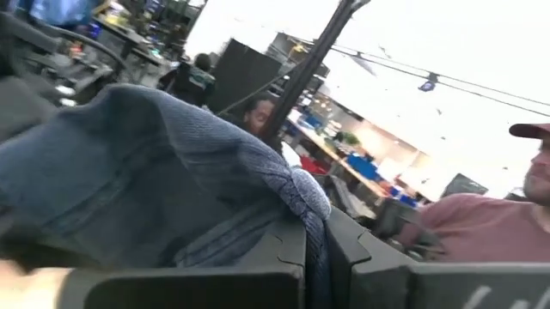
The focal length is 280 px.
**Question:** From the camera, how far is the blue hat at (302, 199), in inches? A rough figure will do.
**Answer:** The camera is 4 in from the blue hat at (302, 199).

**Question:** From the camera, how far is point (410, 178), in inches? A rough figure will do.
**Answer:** The camera is 150 in from point (410, 178).

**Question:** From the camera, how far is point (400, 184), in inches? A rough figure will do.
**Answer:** The camera is 150 in from point (400, 184).

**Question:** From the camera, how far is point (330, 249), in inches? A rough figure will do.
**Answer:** The camera is 3 in from point (330, 249).

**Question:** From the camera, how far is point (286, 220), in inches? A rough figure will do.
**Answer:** The camera is 3 in from point (286, 220).

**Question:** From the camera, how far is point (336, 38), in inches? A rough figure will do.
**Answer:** The camera is 25 in from point (336, 38).

